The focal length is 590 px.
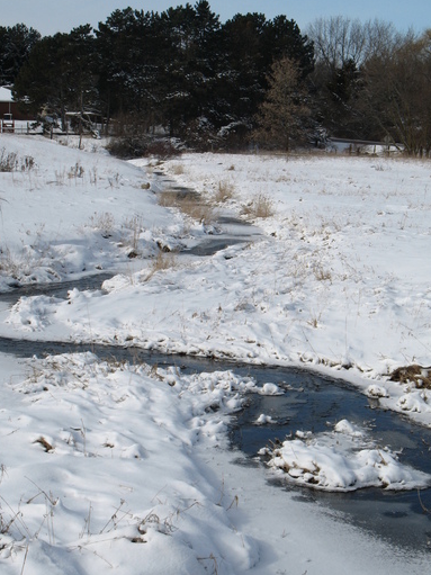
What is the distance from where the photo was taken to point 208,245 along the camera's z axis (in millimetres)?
14642

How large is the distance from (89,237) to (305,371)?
25.4ft

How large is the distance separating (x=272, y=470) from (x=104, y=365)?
9.00 ft

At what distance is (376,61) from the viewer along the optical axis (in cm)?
4987

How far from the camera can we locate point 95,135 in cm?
4930

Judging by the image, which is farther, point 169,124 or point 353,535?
point 169,124

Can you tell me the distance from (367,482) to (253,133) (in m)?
47.1

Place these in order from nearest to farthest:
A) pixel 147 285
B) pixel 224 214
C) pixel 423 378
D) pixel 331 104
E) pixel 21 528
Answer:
pixel 21 528 → pixel 423 378 → pixel 147 285 → pixel 224 214 → pixel 331 104

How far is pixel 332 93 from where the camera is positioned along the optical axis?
215 ft

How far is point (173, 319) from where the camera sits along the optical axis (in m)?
9.01

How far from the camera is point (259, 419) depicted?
19.6 ft

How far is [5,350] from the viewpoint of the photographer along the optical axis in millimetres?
7703

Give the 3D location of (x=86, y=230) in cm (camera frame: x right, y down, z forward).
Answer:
(-305, -135, 1386)

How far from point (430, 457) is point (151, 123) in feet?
173

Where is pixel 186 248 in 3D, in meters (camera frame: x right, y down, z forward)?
(-0.71, -0.96, 14.32)

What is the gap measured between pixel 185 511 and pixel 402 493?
191 cm

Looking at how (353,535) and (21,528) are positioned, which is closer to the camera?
(21,528)

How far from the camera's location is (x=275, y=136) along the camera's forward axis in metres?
48.9

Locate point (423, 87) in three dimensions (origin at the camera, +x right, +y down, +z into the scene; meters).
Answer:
(17.03, -16.37, 47.69)

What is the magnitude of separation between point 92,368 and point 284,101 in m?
43.7

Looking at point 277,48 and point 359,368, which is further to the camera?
point 277,48

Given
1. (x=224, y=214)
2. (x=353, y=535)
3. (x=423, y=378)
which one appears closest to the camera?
(x=353, y=535)

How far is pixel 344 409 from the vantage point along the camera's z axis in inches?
250
